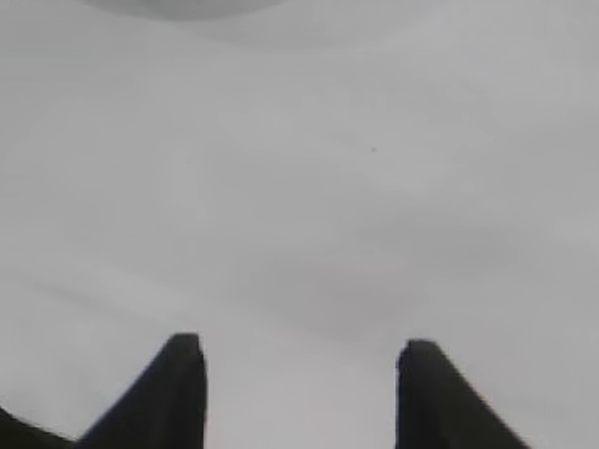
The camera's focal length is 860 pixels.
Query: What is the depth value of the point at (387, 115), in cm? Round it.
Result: 32cm from the camera.
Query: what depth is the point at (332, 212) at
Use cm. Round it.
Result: It's about 30cm away.
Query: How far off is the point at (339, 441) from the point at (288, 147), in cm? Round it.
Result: Around 11cm, point to point.
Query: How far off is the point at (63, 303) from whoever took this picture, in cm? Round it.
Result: I'd say 29cm.
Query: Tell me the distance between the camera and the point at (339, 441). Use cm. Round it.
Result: Roughly 27cm.
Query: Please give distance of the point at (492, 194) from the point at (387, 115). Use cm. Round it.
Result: About 5cm, straight-line.
